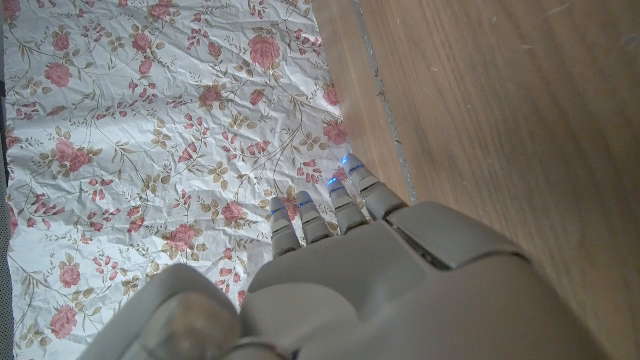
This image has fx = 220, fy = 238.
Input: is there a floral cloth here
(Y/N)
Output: Y
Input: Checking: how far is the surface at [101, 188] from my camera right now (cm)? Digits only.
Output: 52.2
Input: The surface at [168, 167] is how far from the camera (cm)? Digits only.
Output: 53.7
